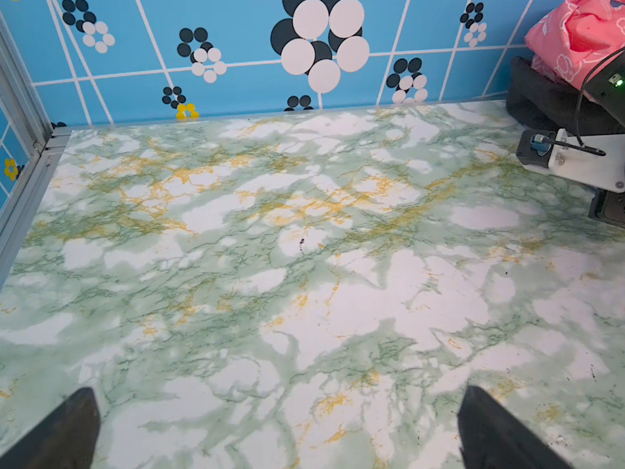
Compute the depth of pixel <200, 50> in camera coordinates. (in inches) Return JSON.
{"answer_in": 21}
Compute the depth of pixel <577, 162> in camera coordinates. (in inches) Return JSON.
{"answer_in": 16}
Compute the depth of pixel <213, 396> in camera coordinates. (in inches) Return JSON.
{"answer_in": 13}
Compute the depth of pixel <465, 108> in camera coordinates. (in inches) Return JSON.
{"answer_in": 25}
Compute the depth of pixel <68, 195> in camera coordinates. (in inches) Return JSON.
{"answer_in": 18}
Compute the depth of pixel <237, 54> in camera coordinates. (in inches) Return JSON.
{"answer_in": 22}
